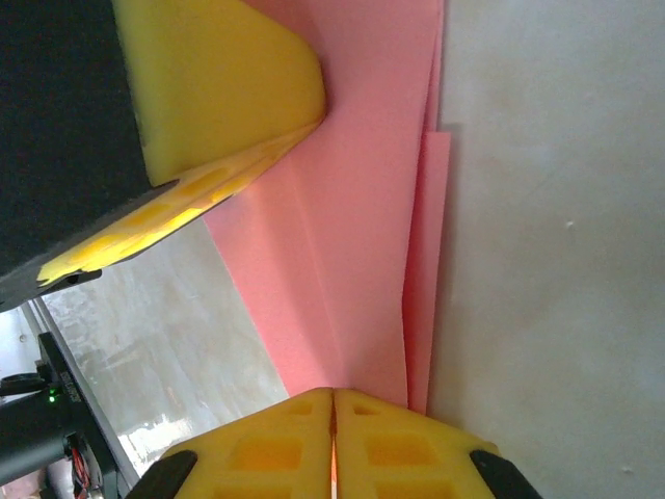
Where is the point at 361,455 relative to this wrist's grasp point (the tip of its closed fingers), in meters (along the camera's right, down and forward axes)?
(0.004, -0.004, -0.031)

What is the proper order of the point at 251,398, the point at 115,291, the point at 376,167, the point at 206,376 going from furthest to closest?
the point at 115,291 > the point at 206,376 > the point at 251,398 > the point at 376,167

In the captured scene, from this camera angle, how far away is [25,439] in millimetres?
322

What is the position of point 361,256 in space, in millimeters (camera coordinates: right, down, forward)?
(6, 0, 83)

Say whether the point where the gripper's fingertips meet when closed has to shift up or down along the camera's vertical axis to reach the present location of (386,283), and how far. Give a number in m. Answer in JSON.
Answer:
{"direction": "up", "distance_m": 0.030}

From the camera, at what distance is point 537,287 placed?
6.1 centimetres

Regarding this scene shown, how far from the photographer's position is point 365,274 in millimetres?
83

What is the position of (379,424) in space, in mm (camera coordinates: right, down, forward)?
(8, 30, 72)

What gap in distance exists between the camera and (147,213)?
0.222 ft

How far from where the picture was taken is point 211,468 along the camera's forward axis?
0.194ft

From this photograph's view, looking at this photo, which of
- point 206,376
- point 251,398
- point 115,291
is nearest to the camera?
point 251,398

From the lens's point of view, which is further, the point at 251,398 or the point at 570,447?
the point at 251,398

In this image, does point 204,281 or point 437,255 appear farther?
point 204,281

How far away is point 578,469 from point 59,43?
0.315ft

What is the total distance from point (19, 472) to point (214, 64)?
0.405 metres

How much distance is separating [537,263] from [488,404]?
0.027 m

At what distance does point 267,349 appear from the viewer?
11.4 centimetres

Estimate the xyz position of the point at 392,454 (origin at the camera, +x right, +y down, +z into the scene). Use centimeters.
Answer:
(1.0, 3.5, 7.2)

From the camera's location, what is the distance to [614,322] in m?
0.055

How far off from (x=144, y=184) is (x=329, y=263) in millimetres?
43

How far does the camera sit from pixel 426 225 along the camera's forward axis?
72mm

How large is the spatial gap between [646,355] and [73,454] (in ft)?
1.381

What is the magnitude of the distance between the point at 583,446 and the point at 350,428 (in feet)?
0.118

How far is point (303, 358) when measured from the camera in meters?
0.102

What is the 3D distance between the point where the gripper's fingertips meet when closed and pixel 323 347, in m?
0.014

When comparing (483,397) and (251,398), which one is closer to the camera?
(483,397)

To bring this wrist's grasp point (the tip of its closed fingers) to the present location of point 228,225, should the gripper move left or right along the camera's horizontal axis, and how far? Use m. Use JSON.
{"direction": "left", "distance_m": 0.030}
